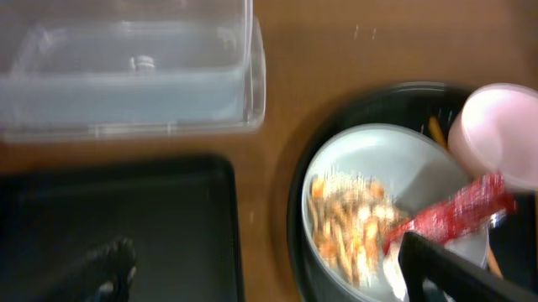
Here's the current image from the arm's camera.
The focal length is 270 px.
Given the gripper's current pointing direction, how far ahead of the fingertips is the red wrapper at (455, 217), in centimetres? Roughly is fine. Don't use digits.
=> Fourteen centimetres
How far in the gripper's pointing direction does the bowl at (492, 137) lie beyond the fingertips, in centimetres? Roughly is fine. Don't use digits.
=> Twenty-four centimetres
For alignment with the red wrapper at (455, 217), what lateral step should the arm take, in centimetres? Roughly is fine. Don't use digits.
=> Eighteen centimetres right
Relative to the hand, does the bowl at (492, 137) fall on the left or right?
=> Right
